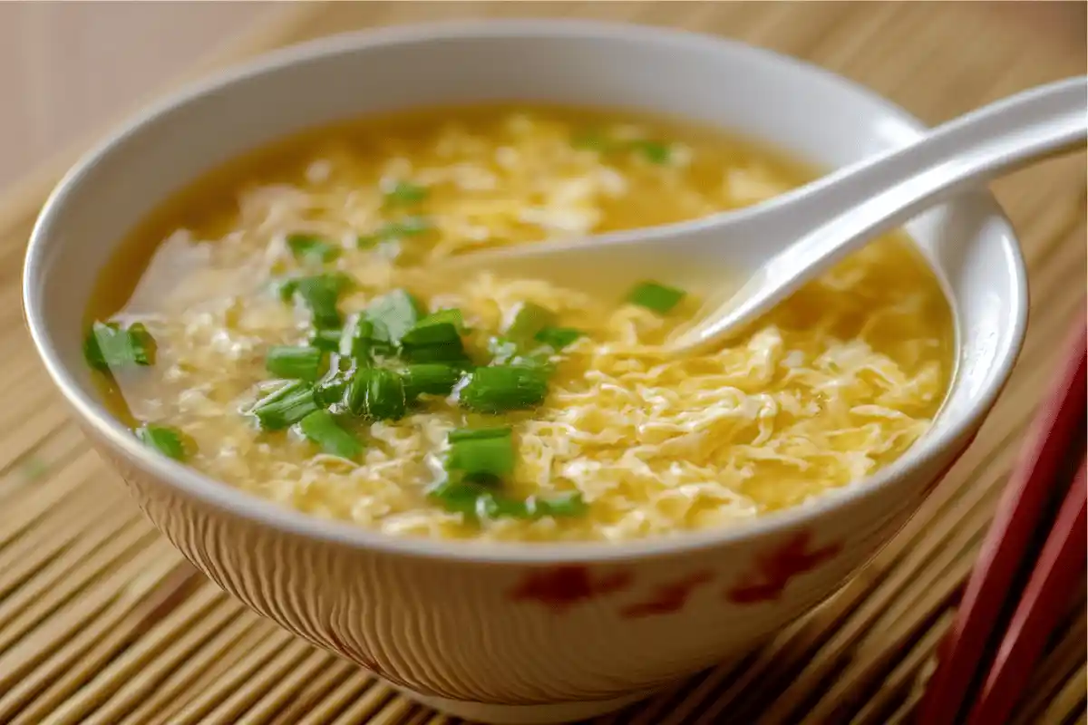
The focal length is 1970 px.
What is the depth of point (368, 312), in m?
0.271
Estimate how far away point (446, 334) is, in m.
0.263
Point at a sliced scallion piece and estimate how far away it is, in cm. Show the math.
Position in the image: (505, 388)
Edge pixels: (461, 394), (546, 381)
Size in pixels = √((546 - 461)² + (394 - 381)²) = 86 px
Physical size ≈ 1.1 cm
Depth = focal length · physical size / size in pixels = 1970 · 1.1 / 86 = 25.2 cm
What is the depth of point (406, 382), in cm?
25.6
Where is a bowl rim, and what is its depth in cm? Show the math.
Position in the image: (486, 551)
Edge pixels: (22, 293), (1019, 346)
Size in pixels = √((1019 - 22)² + (346 - 293)²) = 998 px
Physical size ≈ 11.3 cm
Depth = focal length · physical size / size in pixels = 1970 · 11.3 / 998 = 22.3 cm
